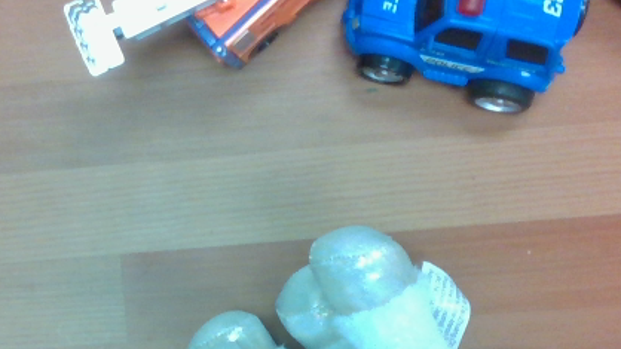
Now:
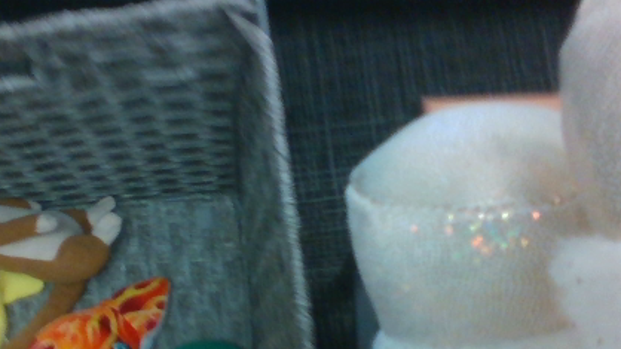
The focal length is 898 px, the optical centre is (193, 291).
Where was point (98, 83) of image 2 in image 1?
out of view
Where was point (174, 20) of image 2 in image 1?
out of view
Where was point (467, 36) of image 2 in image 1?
out of view
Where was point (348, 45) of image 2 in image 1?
out of view
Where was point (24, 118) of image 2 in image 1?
out of view
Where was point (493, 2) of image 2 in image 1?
out of view
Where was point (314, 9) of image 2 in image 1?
out of view
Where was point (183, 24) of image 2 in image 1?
out of view
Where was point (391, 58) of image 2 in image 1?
out of view
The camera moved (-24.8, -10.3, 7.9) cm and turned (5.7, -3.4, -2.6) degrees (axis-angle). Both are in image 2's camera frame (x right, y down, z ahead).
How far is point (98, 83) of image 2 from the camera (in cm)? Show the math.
In image 1: out of view, so can't triangulate
Estimated depth ≈ 62.3 cm
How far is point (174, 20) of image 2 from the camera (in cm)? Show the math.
In image 1: out of view, so can't triangulate
Estimated depth ≈ 54.9 cm
